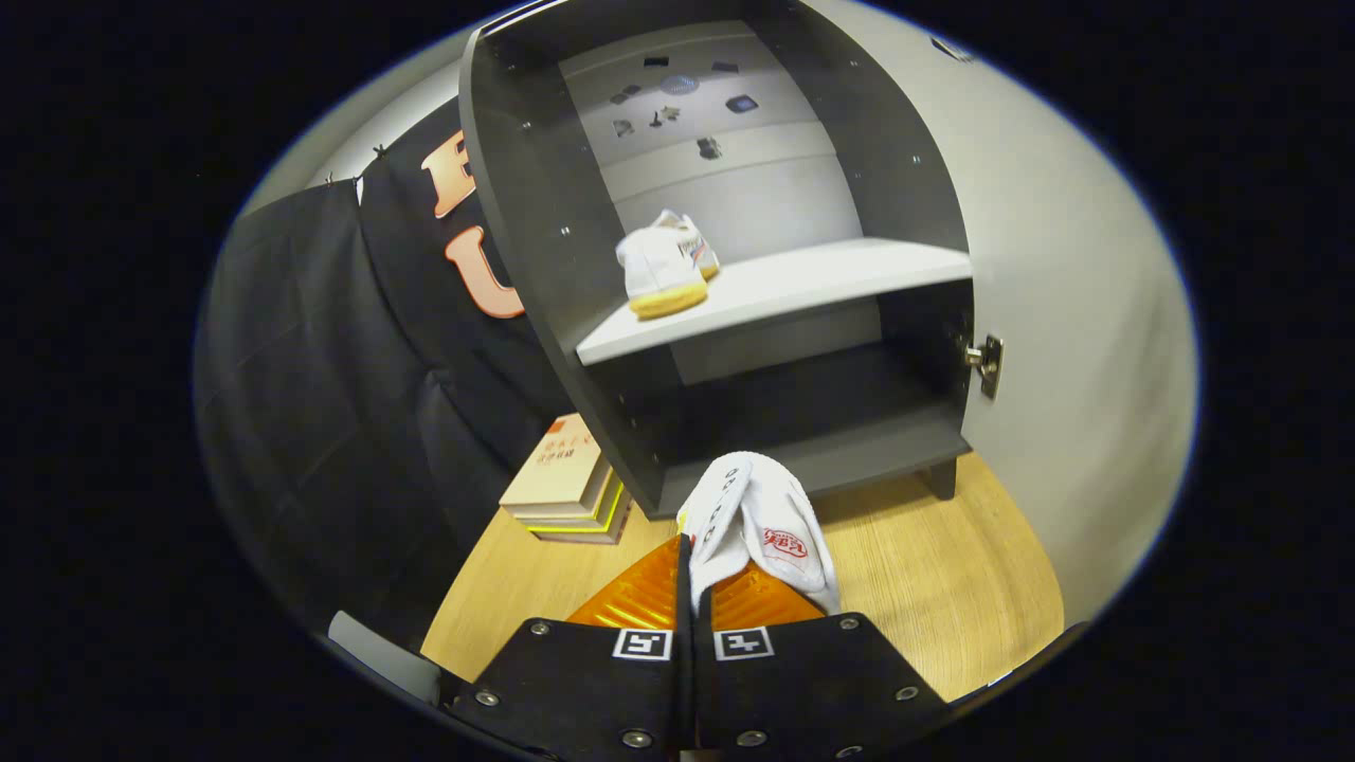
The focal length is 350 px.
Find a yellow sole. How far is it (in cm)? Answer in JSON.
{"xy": [669, 301], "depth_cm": 24.3}
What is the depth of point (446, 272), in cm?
67.0
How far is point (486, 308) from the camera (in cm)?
70.7
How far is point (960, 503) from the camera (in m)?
0.30
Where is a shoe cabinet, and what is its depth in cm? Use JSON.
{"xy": [529, 212], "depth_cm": 22.7}
